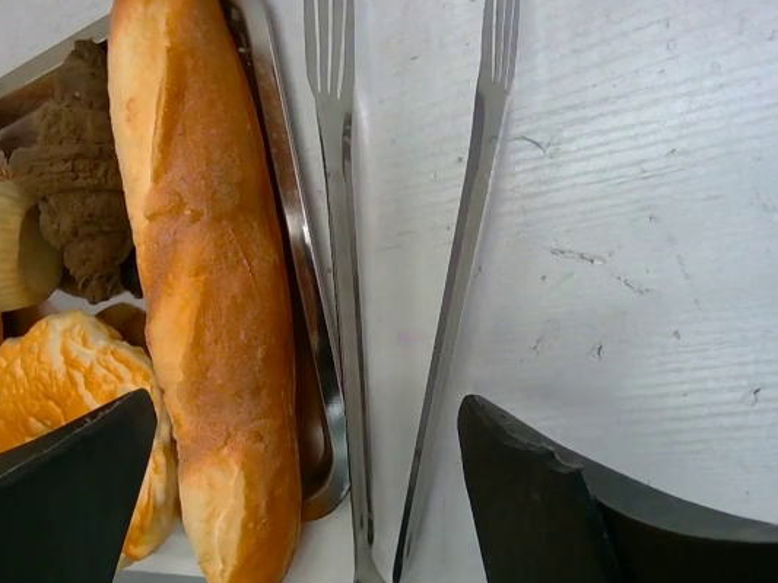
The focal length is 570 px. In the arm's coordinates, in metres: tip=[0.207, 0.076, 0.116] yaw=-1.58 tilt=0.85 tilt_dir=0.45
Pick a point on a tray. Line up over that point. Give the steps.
Tray: at (9, 99)
Spot straight below the gripper: (430, 348)
Gap right in the picture ≈ -0.244 m
Gap up in the picture ≈ 0.126 m
Picture right, in the arm's axes = (cos(yaw), sin(yaw)) = (cos(-1.58), sin(-1.58)) = (-0.009, -1.000)
Picture up, in the arm's axes = (-sin(yaw), cos(yaw)) = (1.000, -0.009)
Move = gap right * picture right + gap up * picture up = -0.244 * (-0.009, -1.000) + 0.126 * (1.000, -0.009) = (0.128, 0.243) m
New position = tip + move = (0.207, 0.076) + (0.128, 0.243) = (0.335, 0.319) m
Distance to move = sqrt(0.128^2 + 0.243^2) = 0.275 m
Lined up already (within 0.02 m)? 0.275 >= 0.02, so no
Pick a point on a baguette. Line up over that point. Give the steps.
Baguette: at (184, 115)
Spot straight below the gripper: (430, 348)
Gap right in the picture ≈ -0.089 m
Gap up in the picture ≈ 0.094 m
Picture right, in the arm's axes = (cos(yaw), sin(yaw)) = (cos(-1.58), sin(-1.58)) = (-0.009, -1.000)
Picture up, in the arm's axes = (-sin(yaw), cos(yaw)) = (1.000, -0.009)
Move = gap right * picture right + gap up * picture up = -0.089 * (-0.009, -1.000) + 0.094 * (1.000, -0.009) = (0.095, 0.088) m
New position = tip + move = (0.207, 0.076) + (0.095, 0.088) = (0.302, 0.164) m
Distance to move = sqrt(0.095^2 + 0.088^2) = 0.129 m
Lined up already (within 0.02 m)? 0.129 >= 0.02, so no
